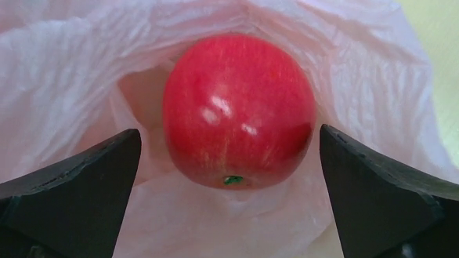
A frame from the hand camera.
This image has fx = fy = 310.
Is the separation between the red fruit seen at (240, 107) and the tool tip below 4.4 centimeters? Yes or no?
Yes.

